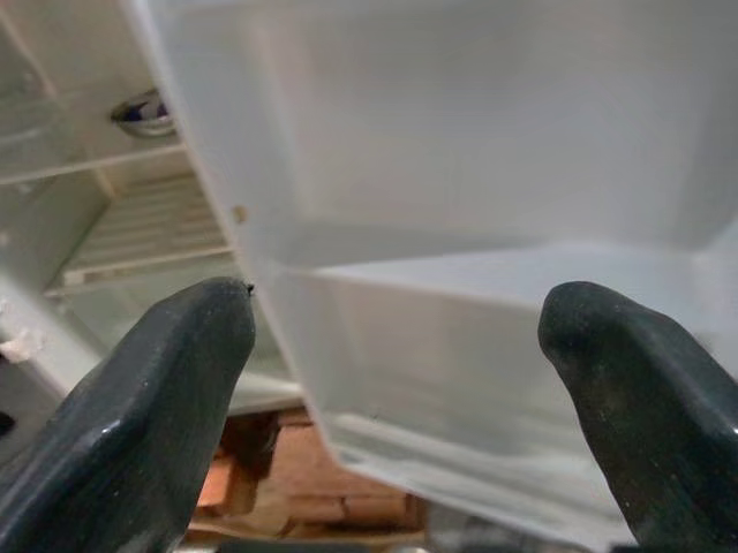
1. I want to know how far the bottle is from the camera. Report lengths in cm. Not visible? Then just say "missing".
missing
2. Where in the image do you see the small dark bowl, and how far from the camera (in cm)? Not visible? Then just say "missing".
(144, 114), 56.7 cm
